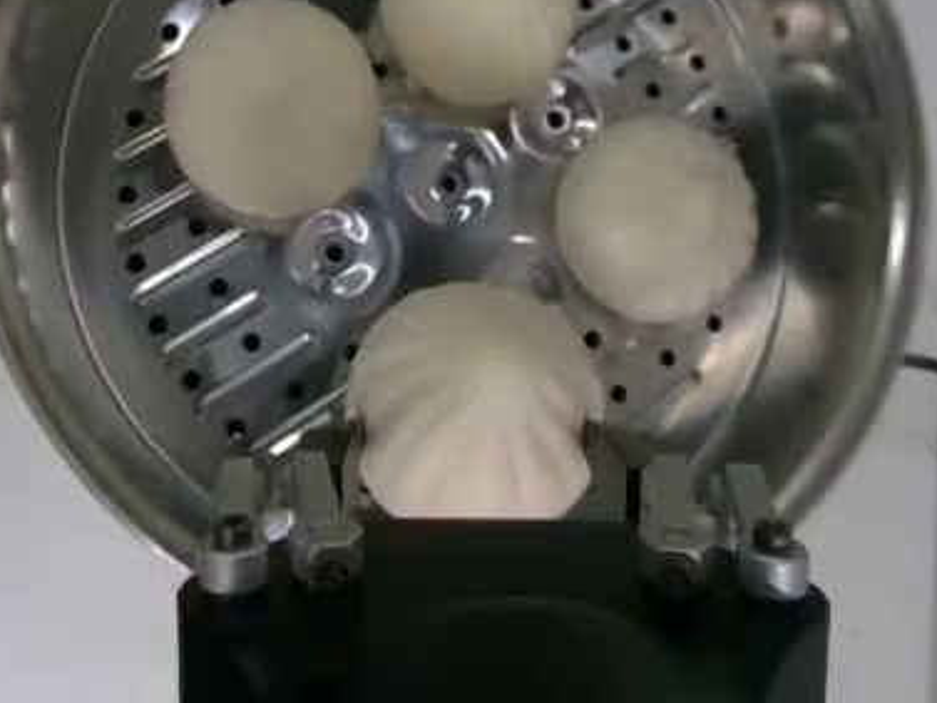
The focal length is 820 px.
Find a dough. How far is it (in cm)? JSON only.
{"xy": [269, 100], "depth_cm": 26.9}
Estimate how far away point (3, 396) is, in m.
0.41
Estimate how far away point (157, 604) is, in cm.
40.3
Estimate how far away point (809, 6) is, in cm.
28.8
